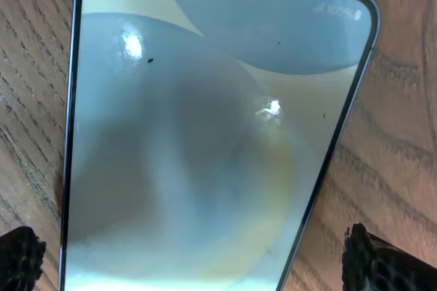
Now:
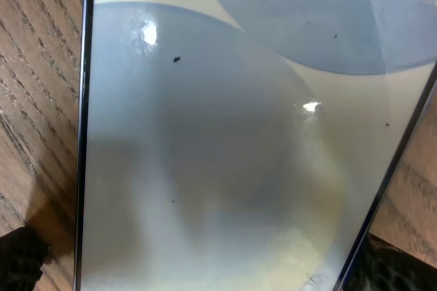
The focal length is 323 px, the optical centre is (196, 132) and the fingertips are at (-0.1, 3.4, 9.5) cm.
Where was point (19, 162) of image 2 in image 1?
[4, 151]
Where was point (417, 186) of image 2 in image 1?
[351, 163]
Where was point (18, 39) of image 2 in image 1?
[3, 42]
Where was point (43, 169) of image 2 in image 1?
[26, 156]
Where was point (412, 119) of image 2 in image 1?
[343, 110]
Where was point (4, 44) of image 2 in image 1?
out of view
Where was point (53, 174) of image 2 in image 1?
[35, 160]
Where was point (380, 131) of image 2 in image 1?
[318, 121]
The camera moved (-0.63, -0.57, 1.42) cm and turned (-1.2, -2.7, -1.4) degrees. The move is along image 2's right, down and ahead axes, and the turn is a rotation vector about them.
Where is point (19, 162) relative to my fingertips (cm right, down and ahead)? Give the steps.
Match in image 1: (4, 151)
Lens distortion: small
Corrected for the turn = (4, 151) rotated by (1.2, 2.7, 1.4) degrees = (24, 139)
Disparity in y = 139 − 162 = -23 px
Pixels from centre = 139 − 132 = 7 px
Depth = (focal length × move down − pixels from centre × move ahead) ÷ disparity = (323 × (-0.57) − 7 × 1.42) ÷ (-23) = (-184.11 − 9.94) ÷ (-23) = -194.05 ÷ (-23) = 8.4 cm
Right of the camera = (x − centre x) × depth ÷ focal length = (19 − 196) × 8.4 ÷ 323 = -4.6 cm
Down from the camera = (y − centre y) × depth ÷ focal length = (162 − 132) × 8.4 ÷ 323 = 0.8 cm
Offset = (right, down, depth) − fingertips = (-4.6, 0.8, 8.4) − (-0.1, 3.4, 9.5) = (-4.5, -2.6, -1.1) cm
Would closing now pinch that exact spot? no
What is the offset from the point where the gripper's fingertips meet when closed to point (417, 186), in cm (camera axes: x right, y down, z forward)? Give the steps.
Match in image 1: (351, 163)
Lens distortion: small
Corrected for the turn = (351, 163) rotated by (1.2, 2.7, 1.4) degrees = (369, 161)
Disparity in x = 369 − 417 = -48 px
Pixels from centre = 369 − 196 = 173 px
Depth = (focal length × move right − pixels from centre × move ahead) ÷ disparity = (323 × (-0.63) − 173 × 1.42) ÷ (-48) = (-203.49 − 245.66) ÷ (-48) = -449.15 ÷ (-48) = 9.4 cm
Right of the camera = (x − centre x) × depth ÷ focal length = (417 − 196) × 9.4 ÷ 323 = 6.4 cm
Down from the camera = (y − centre y) × depth ÷ focal length = (186 − 132) × 9.4 ÷ 323 = 1.6 cm
Offset = (right, down, depth) − fingertips = (6.4, 1.6, 9.4) − (-0.1, 3.4, 9.5) = (6.5, -1.8, -0.1) cm
Would closing now pinch that exact spot? no
